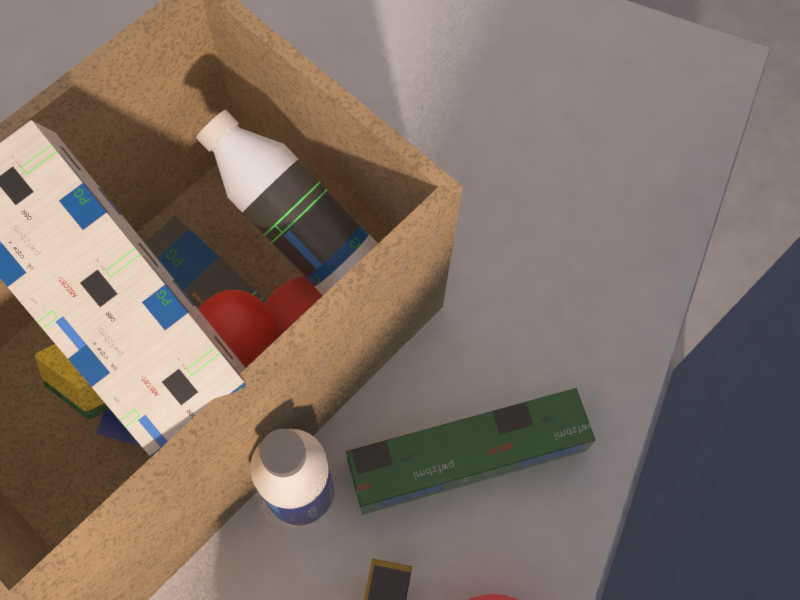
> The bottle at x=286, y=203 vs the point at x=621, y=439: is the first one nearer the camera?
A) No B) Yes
B
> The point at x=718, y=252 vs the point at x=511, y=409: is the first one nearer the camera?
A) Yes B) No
B
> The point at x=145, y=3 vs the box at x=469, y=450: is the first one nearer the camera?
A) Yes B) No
B
